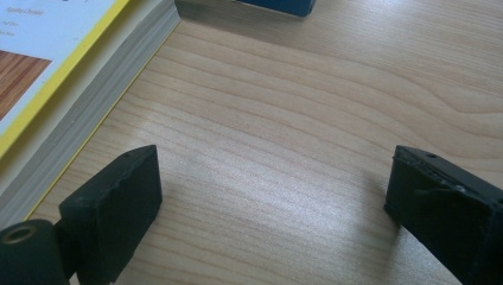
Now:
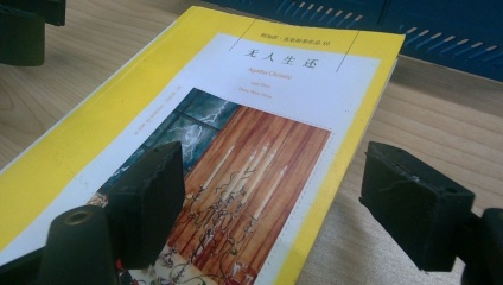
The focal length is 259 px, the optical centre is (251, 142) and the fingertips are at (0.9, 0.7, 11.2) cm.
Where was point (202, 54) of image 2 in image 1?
out of view
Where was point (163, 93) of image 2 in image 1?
out of view
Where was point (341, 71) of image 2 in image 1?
[89, 1]
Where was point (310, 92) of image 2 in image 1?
[52, 25]
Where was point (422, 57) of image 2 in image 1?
out of view
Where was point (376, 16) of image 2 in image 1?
out of view
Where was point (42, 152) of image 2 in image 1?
out of view
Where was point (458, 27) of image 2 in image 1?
out of view
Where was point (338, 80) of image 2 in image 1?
[82, 9]
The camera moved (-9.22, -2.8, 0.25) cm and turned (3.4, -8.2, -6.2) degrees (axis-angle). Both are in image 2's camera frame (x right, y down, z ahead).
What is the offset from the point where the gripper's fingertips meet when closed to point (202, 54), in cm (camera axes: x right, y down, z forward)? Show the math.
Match in image 1: out of view, so can't triangulate
Estimated depth: about 15.6 cm
Right of the camera = (x - centre x) * depth / focal length = (202 - 251) * 15.6 / 259 = -3.0 cm
Down from the camera = (y - centre y) * depth / focal length = (54 - 142) * 15.6 / 259 = -5.3 cm
Offset = (right, down, depth) - fingertips = (-3.0, -5.3, 15.6) - (0.9, 0.7, 11.2) = (-3.9, -6.0, 4.4) cm
Between the fingers? no
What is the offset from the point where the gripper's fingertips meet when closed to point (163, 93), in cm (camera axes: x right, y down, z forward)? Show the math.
Match in image 1: out of view, so can't triangulate
Estimated depth: about 14.2 cm
Right of the camera = (x - centre x) * depth / focal length = (163 - 251) * 14.2 / 259 = -4.8 cm
Down from the camera = (y - centre y) * depth / focal length = (93 - 142) * 14.2 / 259 = -2.7 cm
Offset = (right, down, depth) - fingertips = (-4.8, -2.7, 14.2) - (0.9, 0.7, 11.2) = (-5.7, -3.4, 3.0) cm
Between the fingers? no
